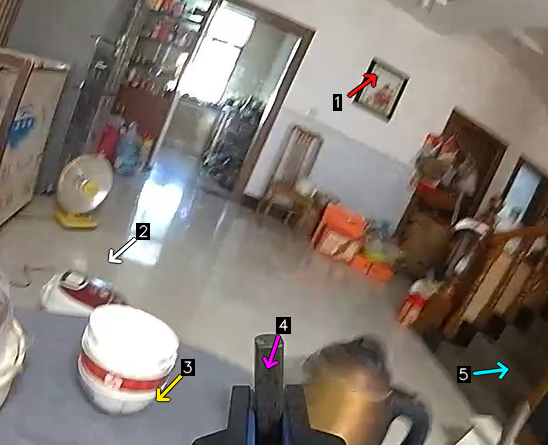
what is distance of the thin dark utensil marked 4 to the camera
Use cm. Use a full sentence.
The camera is separated from the thin dark utensil marked 4 by 11 cm.
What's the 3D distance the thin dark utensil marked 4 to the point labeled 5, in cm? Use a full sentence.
The Euclidean distance from the thin dark utensil marked 4 to the point labeled 5 measures 302 cm.
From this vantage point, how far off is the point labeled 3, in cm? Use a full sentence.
Seen from the camera, the point labeled 3 lies at a depth of 56 cm.
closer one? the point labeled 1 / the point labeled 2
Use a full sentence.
Of the point labeled 2 and the point labeled 1, the one nearer the lens is the point labeled 2.
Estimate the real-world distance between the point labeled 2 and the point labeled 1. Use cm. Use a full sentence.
From the point labeled 2 to the point labeled 1 it is 352 cm.
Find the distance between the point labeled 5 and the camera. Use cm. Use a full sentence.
The point labeled 5 lies at roughly 252 cm from the camera.
